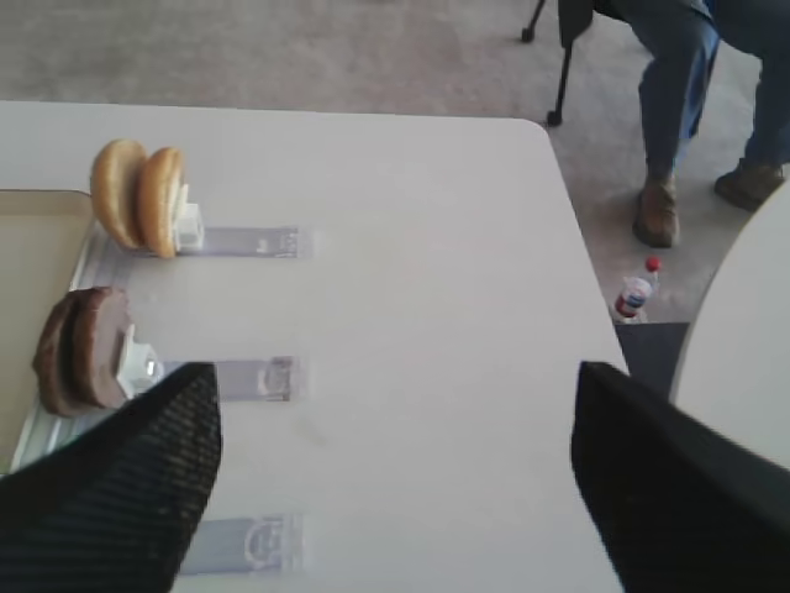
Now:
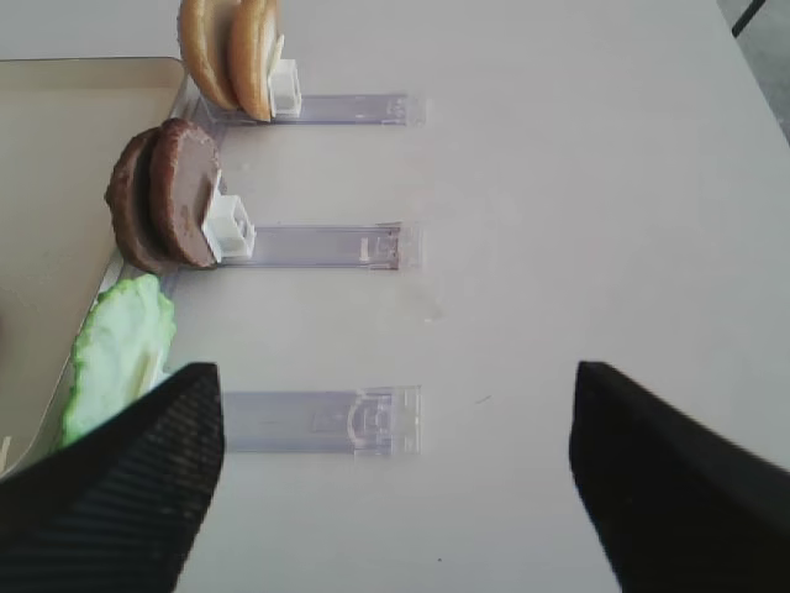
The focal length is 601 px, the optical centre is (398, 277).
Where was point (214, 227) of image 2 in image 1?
[127, 375]
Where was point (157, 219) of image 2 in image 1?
[78, 382]
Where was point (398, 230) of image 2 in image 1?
[290, 363]
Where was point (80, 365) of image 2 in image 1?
hidden
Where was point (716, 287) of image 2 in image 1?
[537, 408]
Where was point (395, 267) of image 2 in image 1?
[287, 398]
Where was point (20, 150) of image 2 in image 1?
out of view
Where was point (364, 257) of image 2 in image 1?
[261, 389]
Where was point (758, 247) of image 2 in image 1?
[569, 373]
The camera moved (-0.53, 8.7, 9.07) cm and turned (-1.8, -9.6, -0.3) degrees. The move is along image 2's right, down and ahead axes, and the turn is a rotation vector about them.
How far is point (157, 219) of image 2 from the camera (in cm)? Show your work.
Same point in image 1: (78, 382)
Lens distortion: small
Without the rotation = (78, 382) rotated by (1.8, 9.6, 0.3) degrees = (198, 355)
Disparity in y = 355 - 219 = 136 px
Pixels from centre = 355 - 277 = 78 px
Depth = (focal length * move down - pixels from centre * move ahead) / disparity = (601 * 8.7 - 78 * 9.07) / 136 = (5228.7 - 707.46) / 136 = 4521.24 / 136 = 33.2 cm
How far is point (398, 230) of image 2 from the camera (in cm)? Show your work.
Same point in image 1: (290, 363)
Lens distortion: small
Without the rotation = (290, 363) rotated by (1.8, 9.6, 0.3) degrees = (392, 342)
Disparity in y = 342 - 230 = 112 px
Pixels from centre = 342 - 277 = 65 px
Depth = (focal length * move down - pixels from centre * move ahead) / disparity = (601 * 8.7 - 65 * 9.07) / 112 = (5228.7 - 589.55) / 112 = 4639.15 / 112 = 41.4 cm
